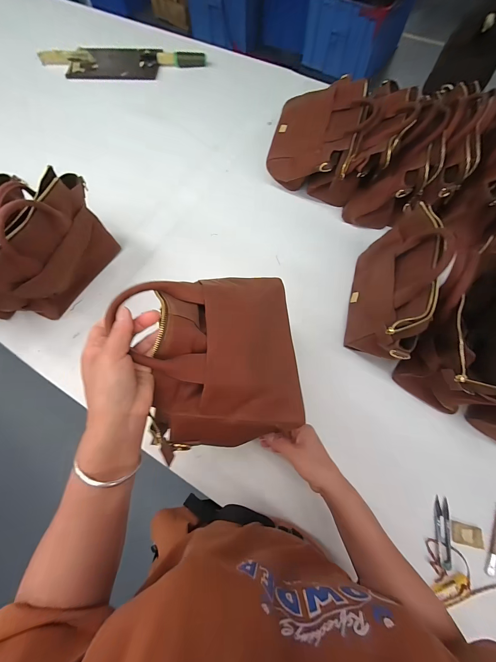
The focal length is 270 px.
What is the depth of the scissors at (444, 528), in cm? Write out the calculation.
Opposite edges: (442, 497), (446, 571)
Physical size parallel to the image plane ≈ 12.7 cm
Size in pixels = √((446 − 442)² + (571 − 497)²) = 74 px
Distance = focal length × physical size ÷ size in pixels = 270 × 12.7 ÷ 74 = 46.3 cm
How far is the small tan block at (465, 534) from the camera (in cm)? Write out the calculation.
Opposite edges: (451, 531), (483, 539)
Physical size parallel to the image plane ≈ 5.6 cm
Size in pixels = √((483 − 451)² + (539 − 531)²) = 33 px
Distance = focal length × physical size ÷ size in pixels = 270 × 5.6 ÷ 33 = 45.8 cm
